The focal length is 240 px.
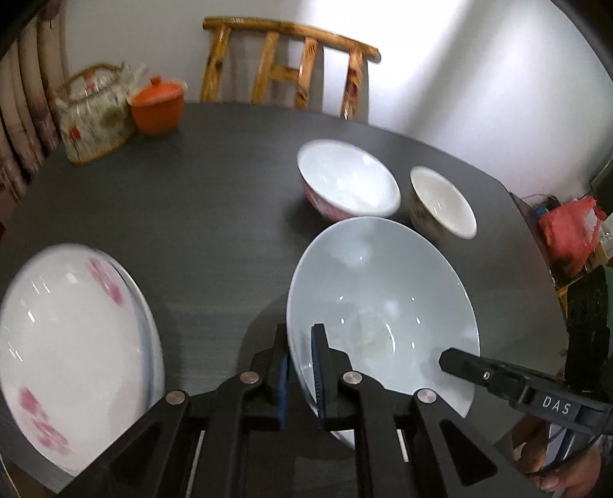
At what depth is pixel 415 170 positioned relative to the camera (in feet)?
0.914

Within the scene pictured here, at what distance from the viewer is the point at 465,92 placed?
0.483 meters

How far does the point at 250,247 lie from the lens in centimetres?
21.5

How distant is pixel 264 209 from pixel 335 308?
5.27 inches

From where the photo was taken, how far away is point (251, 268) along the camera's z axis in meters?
0.204

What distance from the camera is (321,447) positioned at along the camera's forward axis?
5.29 inches

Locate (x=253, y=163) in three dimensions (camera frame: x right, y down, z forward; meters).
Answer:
(-0.065, -0.108, 0.283)

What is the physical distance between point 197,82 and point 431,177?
1.889ft

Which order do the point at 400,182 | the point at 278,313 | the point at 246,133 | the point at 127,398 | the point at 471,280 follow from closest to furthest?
1. the point at 127,398
2. the point at 278,313
3. the point at 471,280
4. the point at 246,133
5. the point at 400,182

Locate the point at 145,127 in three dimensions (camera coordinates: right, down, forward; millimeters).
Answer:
(-218, -173, 246)

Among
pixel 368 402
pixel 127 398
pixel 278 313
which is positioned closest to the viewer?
pixel 368 402

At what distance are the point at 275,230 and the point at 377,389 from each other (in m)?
0.188

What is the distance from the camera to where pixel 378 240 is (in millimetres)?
168

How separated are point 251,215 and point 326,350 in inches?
6.94

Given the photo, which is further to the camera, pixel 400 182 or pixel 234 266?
pixel 400 182

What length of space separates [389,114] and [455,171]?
26.3 cm

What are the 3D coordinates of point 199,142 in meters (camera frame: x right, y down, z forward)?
(-0.144, -0.148, 0.284)

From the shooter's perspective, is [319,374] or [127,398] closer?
[319,374]

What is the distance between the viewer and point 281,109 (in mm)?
387

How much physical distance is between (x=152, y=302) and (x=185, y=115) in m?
0.321

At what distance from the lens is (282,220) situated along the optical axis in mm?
243

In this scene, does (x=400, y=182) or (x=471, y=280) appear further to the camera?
(x=400, y=182)

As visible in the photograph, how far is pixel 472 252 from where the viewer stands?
31.5 centimetres
